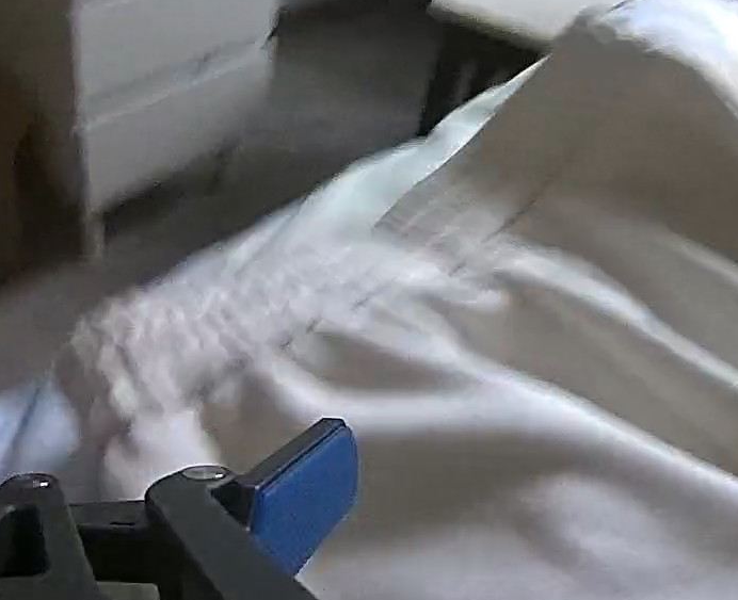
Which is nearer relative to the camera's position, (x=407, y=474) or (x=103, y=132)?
(x=407, y=474)

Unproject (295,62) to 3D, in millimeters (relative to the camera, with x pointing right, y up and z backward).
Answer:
(-178, 523, -1733)

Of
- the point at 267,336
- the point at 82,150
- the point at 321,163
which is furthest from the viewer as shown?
the point at 321,163

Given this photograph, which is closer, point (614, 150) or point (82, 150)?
point (614, 150)

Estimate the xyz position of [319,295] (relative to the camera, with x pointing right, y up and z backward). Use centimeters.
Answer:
(-1.7, 0.1, -27.3)

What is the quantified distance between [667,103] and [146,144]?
37.66 inches

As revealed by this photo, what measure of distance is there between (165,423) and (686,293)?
205 millimetres

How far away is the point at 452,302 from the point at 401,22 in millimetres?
1783

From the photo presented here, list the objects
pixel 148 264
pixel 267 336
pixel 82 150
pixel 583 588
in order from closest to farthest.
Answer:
1. pixel 583 588
2. pixel 267 336
3. pixel 82 150
4. pixel 148 264

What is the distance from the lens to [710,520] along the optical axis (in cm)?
22.4

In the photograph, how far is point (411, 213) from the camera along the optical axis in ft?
1.084

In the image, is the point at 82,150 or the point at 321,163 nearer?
the point at 82,150

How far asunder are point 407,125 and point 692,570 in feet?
4.840

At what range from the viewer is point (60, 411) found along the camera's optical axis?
28.4 centimetres

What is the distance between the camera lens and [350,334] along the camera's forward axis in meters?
0.256

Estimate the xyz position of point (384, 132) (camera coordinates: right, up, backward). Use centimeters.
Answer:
(2.6, 33.5, -158.9)

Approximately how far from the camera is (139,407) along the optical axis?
0.231 meters

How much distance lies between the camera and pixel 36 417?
286 millimetres

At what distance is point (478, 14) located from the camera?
1088mm

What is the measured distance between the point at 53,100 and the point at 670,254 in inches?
38.52

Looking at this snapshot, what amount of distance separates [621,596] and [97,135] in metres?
1.037

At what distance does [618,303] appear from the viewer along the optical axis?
296mm

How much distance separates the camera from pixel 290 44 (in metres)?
1.779
